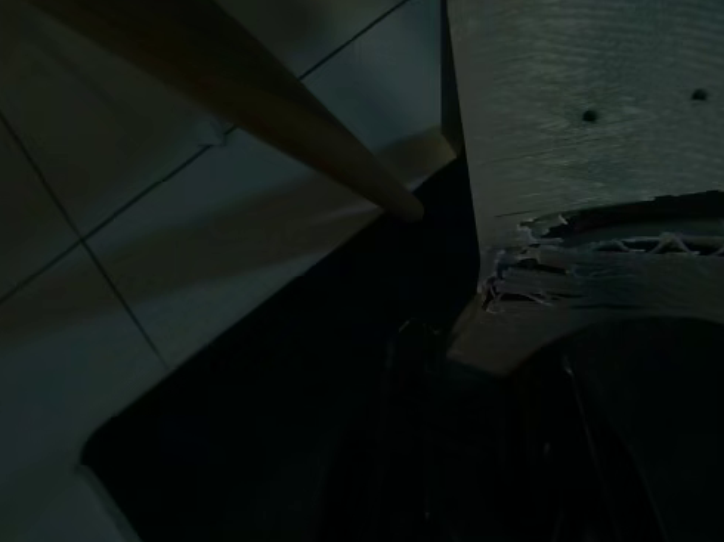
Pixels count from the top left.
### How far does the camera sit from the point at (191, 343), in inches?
25.6in

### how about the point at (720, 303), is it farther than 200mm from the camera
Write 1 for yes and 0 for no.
0

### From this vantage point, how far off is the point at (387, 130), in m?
0.618m

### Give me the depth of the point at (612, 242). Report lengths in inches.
3.8in

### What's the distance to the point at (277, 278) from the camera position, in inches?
25.3in

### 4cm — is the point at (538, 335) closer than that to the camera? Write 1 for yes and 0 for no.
0

